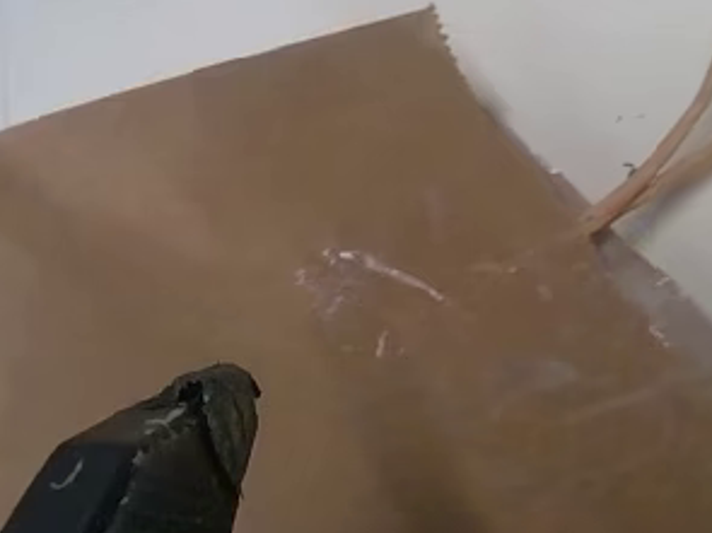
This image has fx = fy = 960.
1. the camera and pixel (276, 167) less than 33 cm apart?
(A) No
(B) Yes
B
2. Is it pixel (310, 268) or pixel (691, 457) that's farther from the camera?
(A) pixel (691, 457)
(B) pixel (310, 268)
B
3. What's the distance to pixel (351, 259) from the camera position?
(A) 26.6 cm
(B) 73.8 cm
(C) 15.9 cm
(D) 44.3 cm
C
